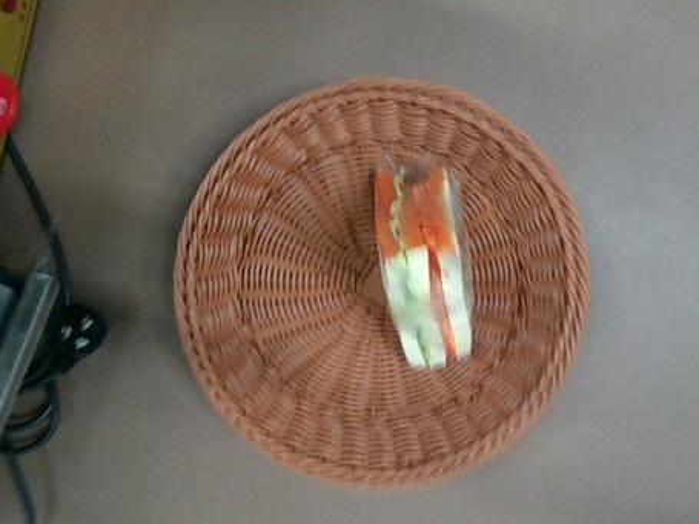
The basket located at (261, 321): how wide in meters?
It measures about 0.291 metres.
